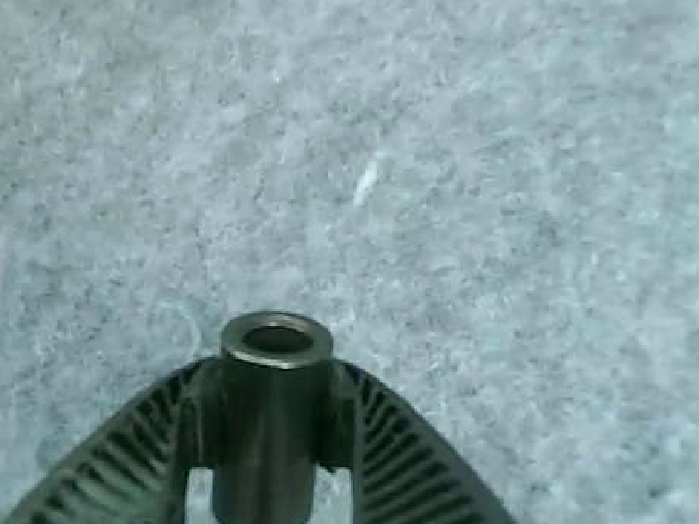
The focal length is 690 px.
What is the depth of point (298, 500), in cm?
11.8
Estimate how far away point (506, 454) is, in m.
0.14
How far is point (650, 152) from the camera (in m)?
0.14
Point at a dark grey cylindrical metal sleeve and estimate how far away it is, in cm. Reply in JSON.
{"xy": [276, 365], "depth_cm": 10.6}
